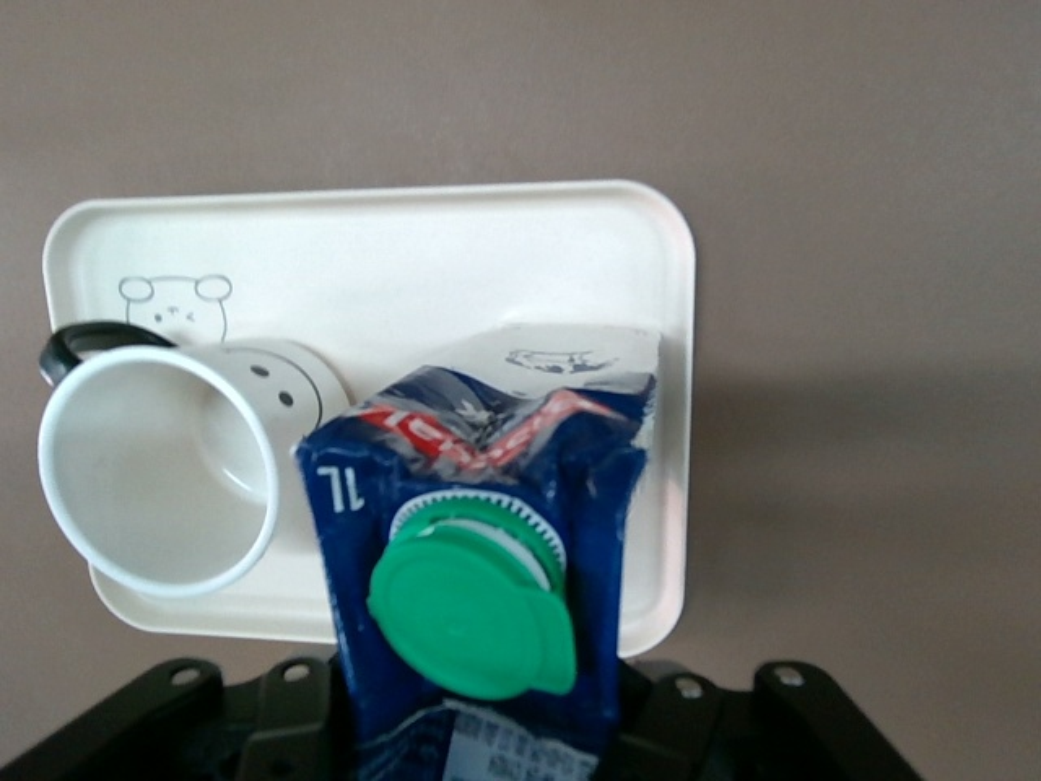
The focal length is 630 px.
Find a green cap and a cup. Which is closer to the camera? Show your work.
Green cap: at (467, 606), depth ≈ 8.9 cm
Cup: at (168, 471), depth ≈ 28.8 cm
Compare the depths: 8.9 < 28.8
Answer: green cap
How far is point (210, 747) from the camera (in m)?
0.100
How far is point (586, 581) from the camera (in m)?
0.092
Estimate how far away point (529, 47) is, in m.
0.271
